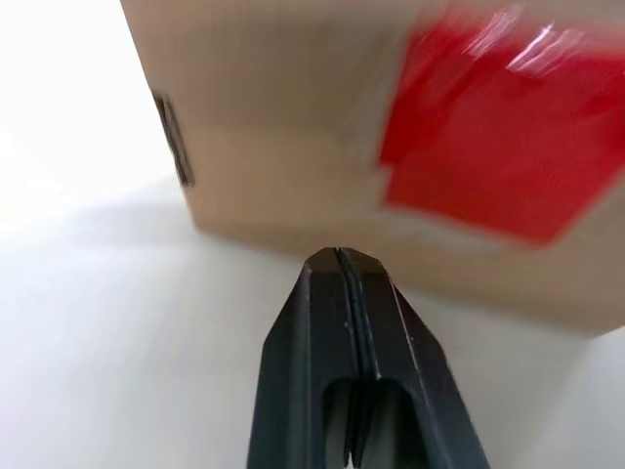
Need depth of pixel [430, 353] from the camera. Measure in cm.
Roughly 6.2 centimeters from the viewpoint.
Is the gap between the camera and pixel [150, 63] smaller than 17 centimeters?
yes
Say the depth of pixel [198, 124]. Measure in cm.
I'd say 10.3 centimeters.
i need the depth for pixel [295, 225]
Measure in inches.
Somewhere near 4.4 inches.
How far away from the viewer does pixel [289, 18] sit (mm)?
Estimated at 75 millimeters.
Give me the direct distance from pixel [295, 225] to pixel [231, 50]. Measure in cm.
It comes to 4.9 centimeters.
